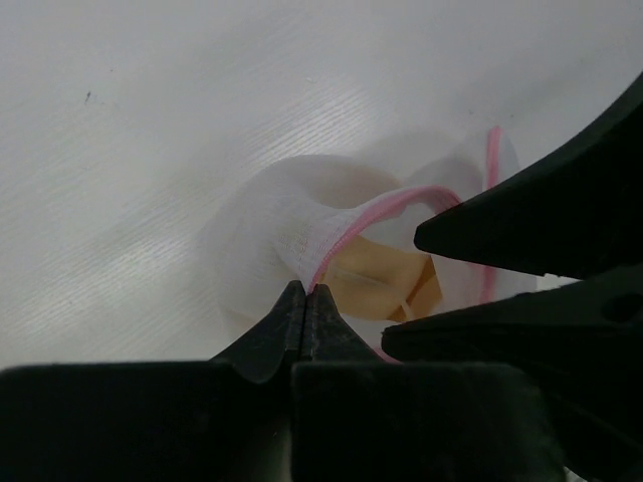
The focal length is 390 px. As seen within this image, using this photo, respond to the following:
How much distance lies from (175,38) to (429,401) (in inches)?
12.05

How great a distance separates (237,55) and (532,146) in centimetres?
25.9

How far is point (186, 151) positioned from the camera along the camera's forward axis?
27.6 centimetres

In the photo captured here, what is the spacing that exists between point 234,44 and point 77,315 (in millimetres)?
218

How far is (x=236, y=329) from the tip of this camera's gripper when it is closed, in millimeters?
159

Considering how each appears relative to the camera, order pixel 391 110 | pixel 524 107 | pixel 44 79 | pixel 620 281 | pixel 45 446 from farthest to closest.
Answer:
pixel 524 107 → pixel 391 110 → pixel 44 79 → pixel 620 281 → pixel 45 446

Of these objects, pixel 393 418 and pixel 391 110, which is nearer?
pixel 393 418

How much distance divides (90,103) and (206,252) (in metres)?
0.124

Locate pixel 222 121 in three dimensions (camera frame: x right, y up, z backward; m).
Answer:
(-0.073, 0.090, -0.280)

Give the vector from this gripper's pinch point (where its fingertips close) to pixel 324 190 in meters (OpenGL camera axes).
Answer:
(0.006, 0.059, -0.150)

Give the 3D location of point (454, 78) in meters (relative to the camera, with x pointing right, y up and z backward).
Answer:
(0.108, 0.139, -0.322)

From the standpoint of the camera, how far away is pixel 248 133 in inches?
11.23

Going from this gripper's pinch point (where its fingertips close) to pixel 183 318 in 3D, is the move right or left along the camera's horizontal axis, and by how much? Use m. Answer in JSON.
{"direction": "left", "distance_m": 0.095}

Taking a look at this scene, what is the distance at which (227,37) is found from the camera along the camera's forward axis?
0.912 feet

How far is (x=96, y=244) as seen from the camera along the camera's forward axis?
0.265m

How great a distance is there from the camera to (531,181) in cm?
14.9

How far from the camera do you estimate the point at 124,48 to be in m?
0.263

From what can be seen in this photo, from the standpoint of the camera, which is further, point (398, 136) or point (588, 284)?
point (398, 136)

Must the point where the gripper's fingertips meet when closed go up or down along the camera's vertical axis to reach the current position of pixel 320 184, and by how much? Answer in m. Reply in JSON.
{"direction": "up", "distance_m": 0.064}

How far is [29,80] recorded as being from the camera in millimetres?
251

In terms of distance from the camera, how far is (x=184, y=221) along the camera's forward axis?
0.911ft

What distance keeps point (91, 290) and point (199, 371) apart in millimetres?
274

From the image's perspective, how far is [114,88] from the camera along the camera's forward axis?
0.861 feet

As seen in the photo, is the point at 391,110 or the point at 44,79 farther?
the point at 391,110

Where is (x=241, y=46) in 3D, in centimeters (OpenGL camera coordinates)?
(-5.9, 14.4, -28.1)

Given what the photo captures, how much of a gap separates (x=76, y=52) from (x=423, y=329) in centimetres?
28.0

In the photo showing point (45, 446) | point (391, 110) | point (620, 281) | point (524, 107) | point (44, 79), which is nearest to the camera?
point (45, 446)
